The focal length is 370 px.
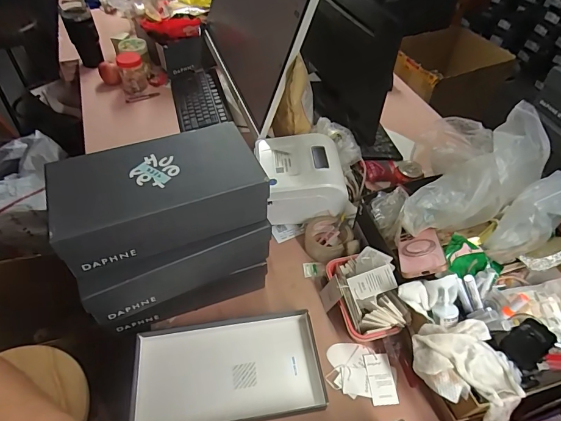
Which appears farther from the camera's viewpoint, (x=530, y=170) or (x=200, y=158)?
(x=530, y=170)

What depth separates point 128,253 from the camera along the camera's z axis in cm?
53.8

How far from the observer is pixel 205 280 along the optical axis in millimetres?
637

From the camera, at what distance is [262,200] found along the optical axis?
56.1 centimetres

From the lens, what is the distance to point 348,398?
61.2 cm

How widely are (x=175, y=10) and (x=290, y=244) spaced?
0.927m

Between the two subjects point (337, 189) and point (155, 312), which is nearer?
point (155, 312)

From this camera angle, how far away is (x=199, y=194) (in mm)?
528

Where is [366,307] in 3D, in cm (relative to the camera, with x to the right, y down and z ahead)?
(14.6, 16.5, 63.0)

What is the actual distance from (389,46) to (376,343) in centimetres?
76.0

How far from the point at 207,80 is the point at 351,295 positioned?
2.790 feet

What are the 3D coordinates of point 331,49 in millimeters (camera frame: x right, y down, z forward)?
(140, -443, 1022)

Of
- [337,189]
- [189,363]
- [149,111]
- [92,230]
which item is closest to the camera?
[92,230]

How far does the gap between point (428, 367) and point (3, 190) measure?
1.338 metres

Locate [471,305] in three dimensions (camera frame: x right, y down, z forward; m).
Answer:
(0.312, 0.156, 0.605)

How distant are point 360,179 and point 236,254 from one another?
0.447 m

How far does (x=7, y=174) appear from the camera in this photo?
127.2 cm

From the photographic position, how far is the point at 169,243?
0.560m

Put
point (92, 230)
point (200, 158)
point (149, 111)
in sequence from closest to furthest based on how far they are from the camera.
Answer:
point (92, 230)
point (200, 158)
point (149, 111)

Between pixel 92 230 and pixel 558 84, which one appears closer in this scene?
pixel 92 230

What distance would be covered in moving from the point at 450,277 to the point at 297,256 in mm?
312

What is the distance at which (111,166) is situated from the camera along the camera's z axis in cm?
55.3

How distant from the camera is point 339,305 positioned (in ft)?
2.201
